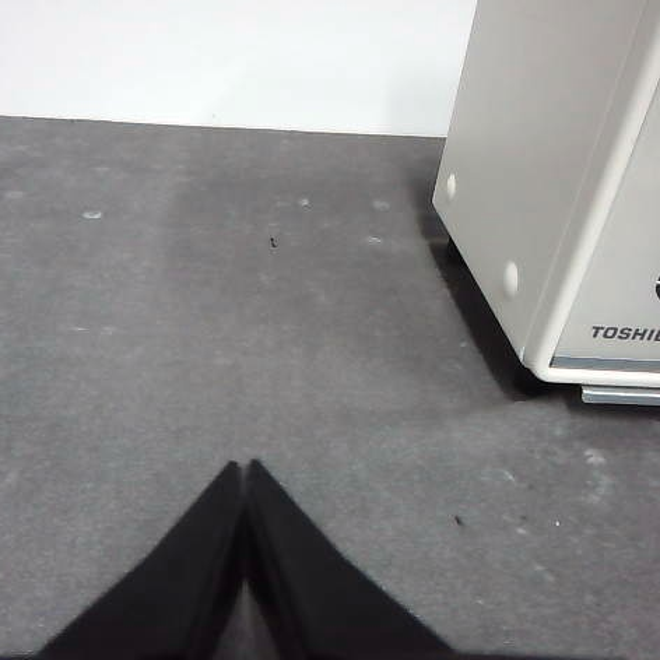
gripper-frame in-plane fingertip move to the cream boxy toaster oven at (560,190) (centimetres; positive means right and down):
[+13.5, -2.9]
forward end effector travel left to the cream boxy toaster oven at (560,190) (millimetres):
175
